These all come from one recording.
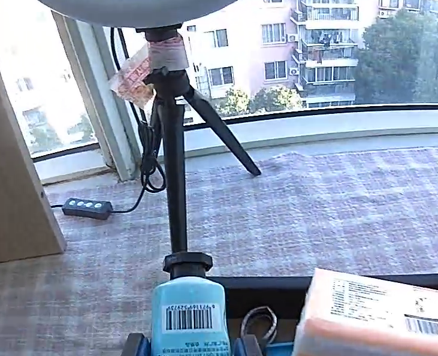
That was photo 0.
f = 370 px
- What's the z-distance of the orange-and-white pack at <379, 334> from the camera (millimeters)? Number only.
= 185
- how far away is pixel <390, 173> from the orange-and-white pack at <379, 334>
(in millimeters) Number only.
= 297
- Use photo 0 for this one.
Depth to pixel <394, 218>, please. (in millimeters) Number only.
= 381
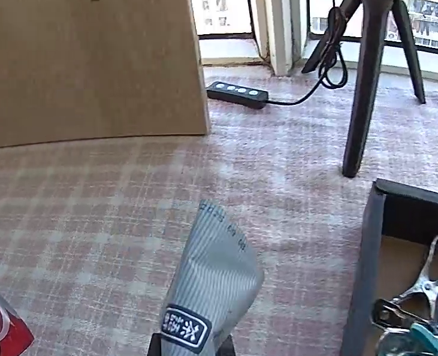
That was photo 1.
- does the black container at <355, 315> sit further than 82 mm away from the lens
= yes
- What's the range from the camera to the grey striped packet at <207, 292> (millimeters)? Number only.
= 92
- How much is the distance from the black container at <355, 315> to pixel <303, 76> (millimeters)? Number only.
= 306
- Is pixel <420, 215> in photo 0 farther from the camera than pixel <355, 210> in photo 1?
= yes
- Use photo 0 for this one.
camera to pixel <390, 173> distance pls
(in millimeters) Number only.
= 436
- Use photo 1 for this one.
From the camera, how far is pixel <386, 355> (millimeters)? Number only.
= 162
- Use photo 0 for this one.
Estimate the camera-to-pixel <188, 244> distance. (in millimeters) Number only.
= 382
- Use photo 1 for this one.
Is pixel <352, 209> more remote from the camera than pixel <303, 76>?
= no
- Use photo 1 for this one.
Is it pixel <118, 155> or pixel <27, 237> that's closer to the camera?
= pixel <27, 237>
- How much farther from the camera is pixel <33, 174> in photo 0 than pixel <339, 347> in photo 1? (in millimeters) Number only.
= 132
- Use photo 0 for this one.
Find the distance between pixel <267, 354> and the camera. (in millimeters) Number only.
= 269
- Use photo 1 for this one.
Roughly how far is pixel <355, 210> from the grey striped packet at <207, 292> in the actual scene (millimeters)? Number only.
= 228
